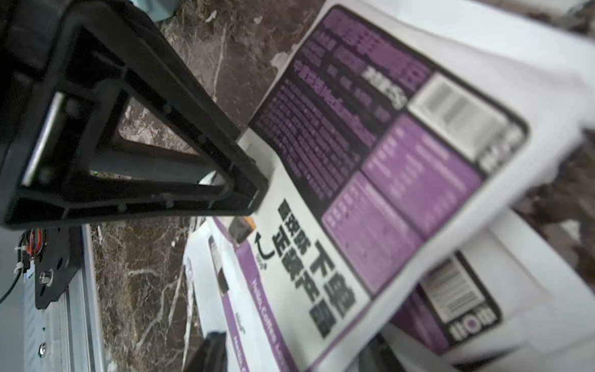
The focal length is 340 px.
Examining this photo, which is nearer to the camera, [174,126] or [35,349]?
[174,126]

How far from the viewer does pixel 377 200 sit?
0.330ft

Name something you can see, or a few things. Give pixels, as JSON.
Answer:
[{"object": "purple pouch", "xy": [397, 147]}]

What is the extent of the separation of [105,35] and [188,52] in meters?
0.14

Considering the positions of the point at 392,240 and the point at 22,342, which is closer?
the point at 392,240

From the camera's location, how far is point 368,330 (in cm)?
9.5

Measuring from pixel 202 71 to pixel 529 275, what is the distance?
18.4 centimetres

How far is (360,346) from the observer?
9.6 cm

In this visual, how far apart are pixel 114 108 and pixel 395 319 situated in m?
0.10

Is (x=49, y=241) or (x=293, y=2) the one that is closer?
(x=293, y=2)

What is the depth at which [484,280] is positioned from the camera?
0.289 ft

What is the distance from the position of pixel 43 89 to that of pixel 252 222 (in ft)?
0.26

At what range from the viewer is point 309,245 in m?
0.11

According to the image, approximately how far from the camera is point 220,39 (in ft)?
0.64

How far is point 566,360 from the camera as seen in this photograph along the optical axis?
0.259 feet

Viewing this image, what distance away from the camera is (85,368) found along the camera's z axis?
23.4 cm

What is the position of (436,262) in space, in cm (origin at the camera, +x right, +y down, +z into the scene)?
(3.6, 1.8, 9.0)

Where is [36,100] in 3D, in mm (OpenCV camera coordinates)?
(-66, -20, 83)
